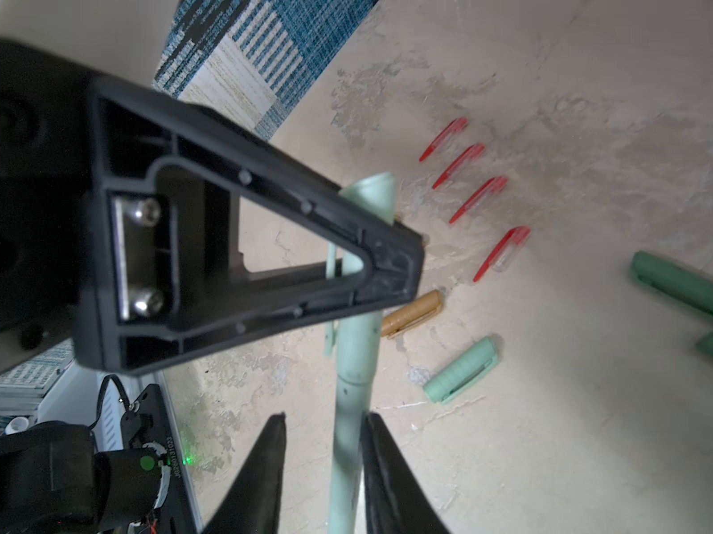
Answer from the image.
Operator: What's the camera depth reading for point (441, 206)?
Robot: about 27.9 centimeters
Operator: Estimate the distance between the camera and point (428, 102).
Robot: about 32.4 centimeters
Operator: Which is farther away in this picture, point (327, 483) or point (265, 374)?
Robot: point (265, 374)
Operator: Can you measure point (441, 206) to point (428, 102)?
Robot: about 12.0 centimeters
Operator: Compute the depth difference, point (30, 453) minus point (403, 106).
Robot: about -12.7 centimeters
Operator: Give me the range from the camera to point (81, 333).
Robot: about 6.8 centimeters
